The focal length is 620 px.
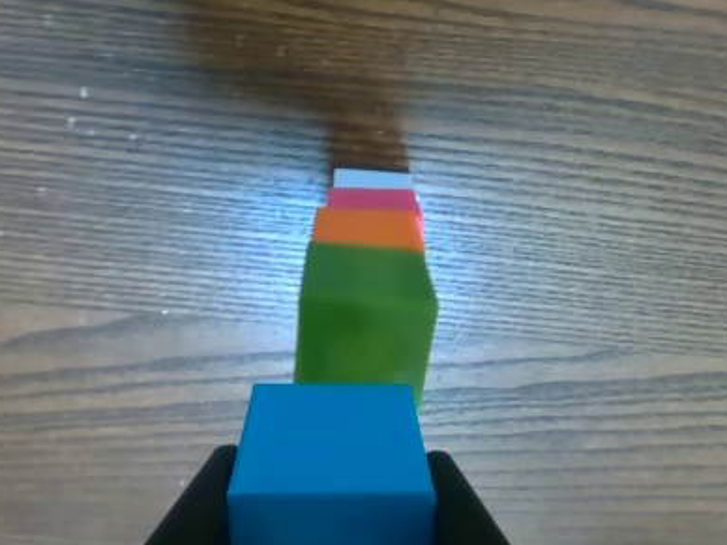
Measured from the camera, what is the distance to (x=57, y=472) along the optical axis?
258 millimetres

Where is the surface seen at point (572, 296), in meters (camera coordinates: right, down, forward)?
(0.077, 0.009, 0.233)

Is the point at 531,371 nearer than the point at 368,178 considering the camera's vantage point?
No

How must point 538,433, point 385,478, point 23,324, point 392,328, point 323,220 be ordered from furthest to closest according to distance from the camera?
point 538,433, point 23,324, point 323,220, point 392,328, point 385,478

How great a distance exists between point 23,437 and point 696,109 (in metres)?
0.285

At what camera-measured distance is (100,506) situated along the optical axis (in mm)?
267

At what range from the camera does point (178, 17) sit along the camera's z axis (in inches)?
7.53

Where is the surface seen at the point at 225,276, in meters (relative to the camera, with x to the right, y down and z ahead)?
(-0.051, 0.001, 0.225)

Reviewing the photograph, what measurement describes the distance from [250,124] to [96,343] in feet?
0.349

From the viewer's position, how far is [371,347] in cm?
12.1

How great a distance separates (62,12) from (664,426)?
271 mm

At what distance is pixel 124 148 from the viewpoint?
206 millimetres

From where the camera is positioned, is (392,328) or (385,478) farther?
(392,328)

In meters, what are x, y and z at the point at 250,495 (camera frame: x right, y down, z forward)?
(-0.014, 0.027, 0.071)

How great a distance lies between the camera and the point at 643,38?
0.653 ft

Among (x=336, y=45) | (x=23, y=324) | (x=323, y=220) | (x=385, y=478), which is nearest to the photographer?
(x=385, y=478)

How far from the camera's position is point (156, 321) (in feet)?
0.759

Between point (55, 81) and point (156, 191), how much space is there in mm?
47

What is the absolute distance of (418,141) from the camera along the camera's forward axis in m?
0.209

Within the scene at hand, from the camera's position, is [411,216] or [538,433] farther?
[538,433]

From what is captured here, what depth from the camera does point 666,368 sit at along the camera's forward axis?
246 millimetres

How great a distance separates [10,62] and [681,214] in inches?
9.14

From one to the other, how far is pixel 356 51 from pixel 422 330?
0.114 metres
